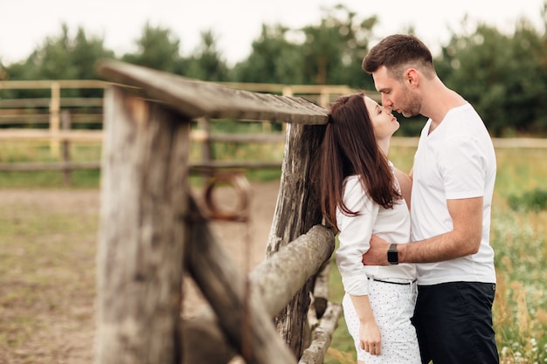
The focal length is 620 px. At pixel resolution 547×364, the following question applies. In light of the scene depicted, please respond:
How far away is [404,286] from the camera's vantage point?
2418mm

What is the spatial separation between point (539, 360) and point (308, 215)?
1.52m

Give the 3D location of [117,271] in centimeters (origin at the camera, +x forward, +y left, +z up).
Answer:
(124, 31, -18)

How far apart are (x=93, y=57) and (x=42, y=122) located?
3358mm

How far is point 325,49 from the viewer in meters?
21.9

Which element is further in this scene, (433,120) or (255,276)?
(433,120)

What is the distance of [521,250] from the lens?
5594 millimetres

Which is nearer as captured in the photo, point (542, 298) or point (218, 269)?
point (218, 269)

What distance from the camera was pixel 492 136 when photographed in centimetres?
2167

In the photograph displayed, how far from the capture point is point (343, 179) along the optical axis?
2.41m

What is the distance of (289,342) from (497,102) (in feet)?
68.3

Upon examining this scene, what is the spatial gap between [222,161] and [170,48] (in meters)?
9.74

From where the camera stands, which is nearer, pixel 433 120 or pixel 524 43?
pixel 433 120

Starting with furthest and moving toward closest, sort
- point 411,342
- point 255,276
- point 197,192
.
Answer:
1. point 197,192
2. point 411,342
3. point 255,276

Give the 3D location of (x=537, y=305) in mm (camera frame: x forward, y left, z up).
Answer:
(4203, -1787, -833)

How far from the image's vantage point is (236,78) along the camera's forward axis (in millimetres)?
22094

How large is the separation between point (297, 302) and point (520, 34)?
2341 centimetres

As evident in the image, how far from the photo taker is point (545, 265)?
5.78 m

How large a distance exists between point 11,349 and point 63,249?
9.81 ft

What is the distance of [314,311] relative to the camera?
13.2 feet

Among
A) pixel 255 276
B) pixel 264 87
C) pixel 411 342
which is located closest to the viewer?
pixel 255 276

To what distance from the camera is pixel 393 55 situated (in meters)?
2.54

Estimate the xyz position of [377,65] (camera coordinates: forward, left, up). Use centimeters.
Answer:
(259, -43, 49)
